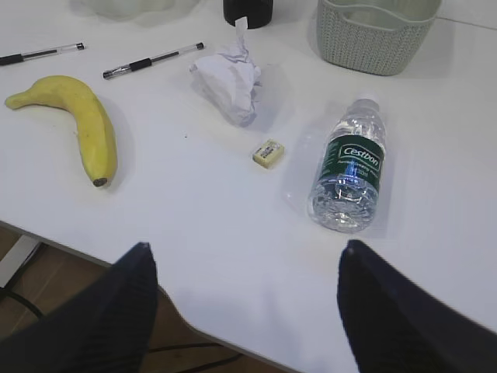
If you counted objects on each side of the photo's vertical midline, which side's count, right or left, would include the banana?
Left.
To move the banana closer to the middle of the picture, which way would it have to go, left or right?
Right.
